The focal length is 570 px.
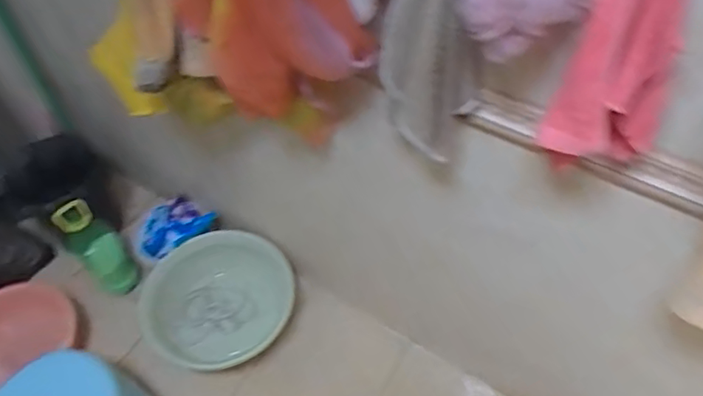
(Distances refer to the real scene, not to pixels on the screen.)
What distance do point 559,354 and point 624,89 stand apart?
77.8 cm

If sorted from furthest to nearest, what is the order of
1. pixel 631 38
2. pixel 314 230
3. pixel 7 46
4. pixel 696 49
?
pixel 7 46 > pixel 314 230 > pixel 696 49 > pixel 631 38

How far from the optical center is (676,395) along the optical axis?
3.145 feet

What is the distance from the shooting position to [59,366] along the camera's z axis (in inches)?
44.58

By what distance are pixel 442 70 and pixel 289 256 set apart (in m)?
0.89

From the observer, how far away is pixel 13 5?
1459mm

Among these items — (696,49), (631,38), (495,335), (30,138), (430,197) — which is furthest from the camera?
(30,138)

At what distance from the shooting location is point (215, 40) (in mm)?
805

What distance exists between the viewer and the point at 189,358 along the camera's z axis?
1.39m

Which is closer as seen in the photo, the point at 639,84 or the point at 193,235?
the point at 639,84

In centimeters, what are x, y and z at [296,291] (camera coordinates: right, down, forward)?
(-14.4, 24.5, 148.3)

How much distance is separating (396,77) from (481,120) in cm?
12.9

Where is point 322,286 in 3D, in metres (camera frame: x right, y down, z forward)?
(-0.074, 0.223, 1.427)

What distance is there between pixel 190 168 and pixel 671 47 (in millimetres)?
1282

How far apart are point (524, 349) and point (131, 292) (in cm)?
98.0

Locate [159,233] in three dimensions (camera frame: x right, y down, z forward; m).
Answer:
(-0.508, 0.093, 1.496)

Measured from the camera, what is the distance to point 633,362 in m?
0.95

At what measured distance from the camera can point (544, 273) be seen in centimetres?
105.5

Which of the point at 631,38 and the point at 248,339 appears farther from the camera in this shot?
the point at 248,339

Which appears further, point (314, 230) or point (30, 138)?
point (30, 138)

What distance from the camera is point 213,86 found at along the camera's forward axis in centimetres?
90.4

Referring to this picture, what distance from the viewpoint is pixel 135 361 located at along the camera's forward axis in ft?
4.40

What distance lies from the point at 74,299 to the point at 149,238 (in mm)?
242
